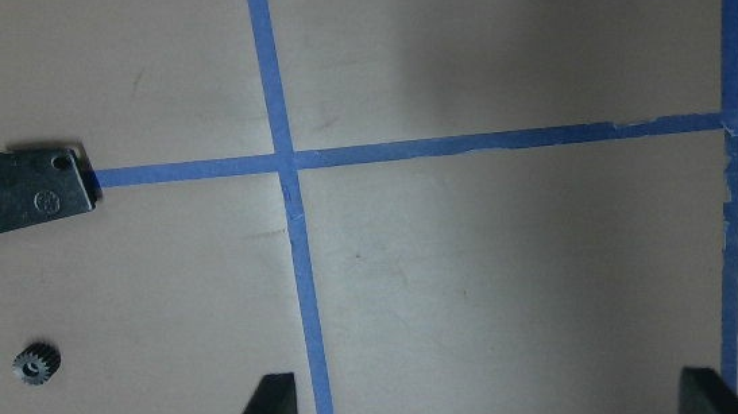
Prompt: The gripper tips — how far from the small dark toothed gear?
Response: 31.4 cm

